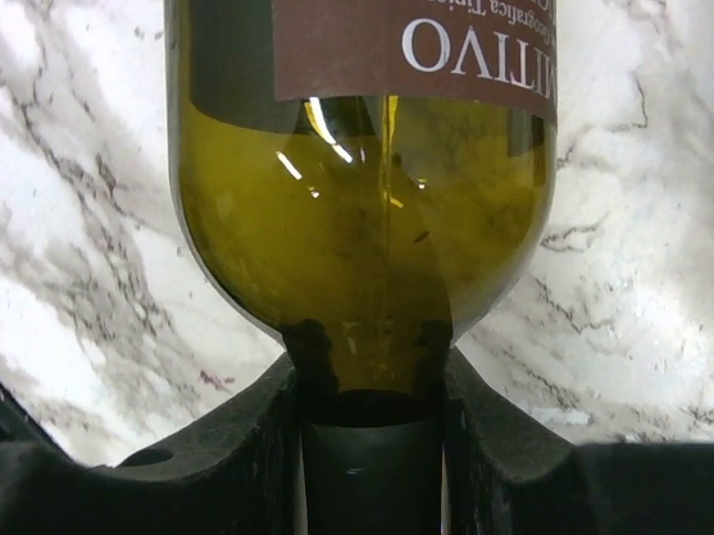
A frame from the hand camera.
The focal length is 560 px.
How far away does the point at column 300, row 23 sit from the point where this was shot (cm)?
Somewhere near 7.9 cm.
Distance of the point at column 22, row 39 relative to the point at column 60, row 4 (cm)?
I get 2.1 cm.
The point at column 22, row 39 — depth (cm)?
It's roughly 22.2 cm from the lens.
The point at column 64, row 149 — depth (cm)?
22.3 cm, roughly.
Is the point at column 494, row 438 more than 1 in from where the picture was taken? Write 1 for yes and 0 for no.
1
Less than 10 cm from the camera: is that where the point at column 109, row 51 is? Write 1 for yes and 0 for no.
0
